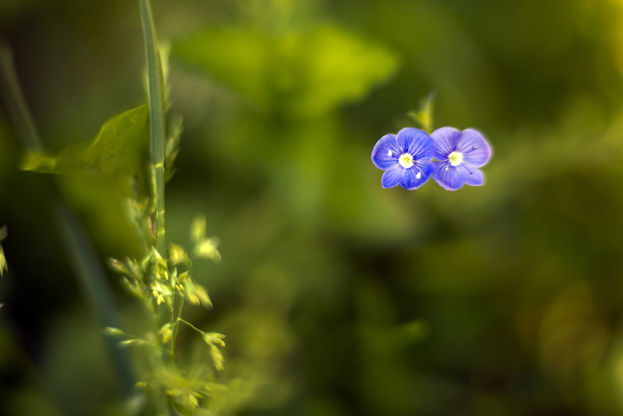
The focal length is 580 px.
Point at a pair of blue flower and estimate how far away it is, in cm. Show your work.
Pixel: (432, 157)
Edge pixels: (371, 159), (490, 156)
Size in the image = sqrt((490 - 371)**2 + (159 - 156)**2) = 119 px
True size ~ 1.9 cm
Depth = focal length * true size / size in the image = 580 * 1.9 / 119 = 9.3 cm
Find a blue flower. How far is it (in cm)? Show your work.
Pixel: (404, 158)
Edge pixels: (380, 179), (430, 137)
Size in the image = sqrt((430 - 380)**2 + (179 - 137)**2) = 65 px
True size ~ 1.0 cm
Depth = focal length * true size / size in the image = 580 * 1.0 / 65 = 8.9 cm
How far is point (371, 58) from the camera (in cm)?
14.1
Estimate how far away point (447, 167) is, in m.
0.095
